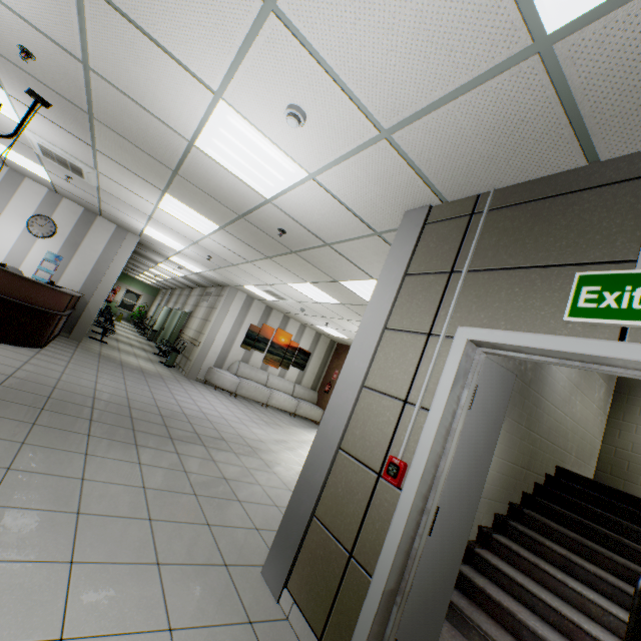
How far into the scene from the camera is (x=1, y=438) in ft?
9.14

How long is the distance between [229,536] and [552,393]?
4.63 metres

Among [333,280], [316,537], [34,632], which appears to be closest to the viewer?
[34,632]

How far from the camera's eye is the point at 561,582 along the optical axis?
3090 mm

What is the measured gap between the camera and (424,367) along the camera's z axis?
2174 mm

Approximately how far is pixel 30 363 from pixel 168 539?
14.9 ft

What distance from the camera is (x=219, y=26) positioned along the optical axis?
2016mm

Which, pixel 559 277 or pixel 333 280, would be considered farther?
pixel 333 280

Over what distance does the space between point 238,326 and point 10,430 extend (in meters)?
8.14

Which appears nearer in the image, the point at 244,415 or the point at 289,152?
the point at 289,152

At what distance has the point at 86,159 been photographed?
5113mm

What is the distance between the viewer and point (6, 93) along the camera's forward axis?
161 inches

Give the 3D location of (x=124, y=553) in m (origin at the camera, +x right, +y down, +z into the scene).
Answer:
(-1.28, 1.52, 2.10)

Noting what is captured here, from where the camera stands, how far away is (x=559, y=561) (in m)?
3.38

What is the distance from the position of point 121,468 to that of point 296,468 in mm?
3089

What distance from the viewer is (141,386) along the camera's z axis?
6.70 metres

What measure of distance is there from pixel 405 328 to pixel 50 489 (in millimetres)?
2936

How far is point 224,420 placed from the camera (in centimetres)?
681

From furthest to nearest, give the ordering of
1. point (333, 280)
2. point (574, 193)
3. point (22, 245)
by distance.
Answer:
point (22, 245) > point (333, 280) > point (574, 193)

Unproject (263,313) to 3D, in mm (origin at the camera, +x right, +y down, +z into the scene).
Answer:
(-2039, -235, 11547)

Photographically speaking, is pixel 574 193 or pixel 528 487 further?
pixel 528 487

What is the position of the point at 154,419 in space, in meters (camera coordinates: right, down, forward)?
(-2.57, 1.53, 4.98)

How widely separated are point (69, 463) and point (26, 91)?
4261mm
